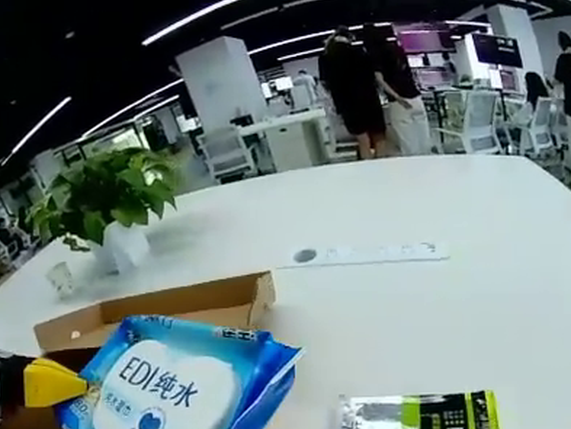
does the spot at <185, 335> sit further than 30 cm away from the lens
No.

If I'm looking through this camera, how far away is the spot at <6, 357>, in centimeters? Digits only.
14

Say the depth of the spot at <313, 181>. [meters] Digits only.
0.92

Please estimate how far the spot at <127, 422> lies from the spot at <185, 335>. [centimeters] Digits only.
6

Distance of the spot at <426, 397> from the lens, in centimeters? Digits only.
23

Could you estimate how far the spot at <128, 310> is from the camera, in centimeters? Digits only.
42

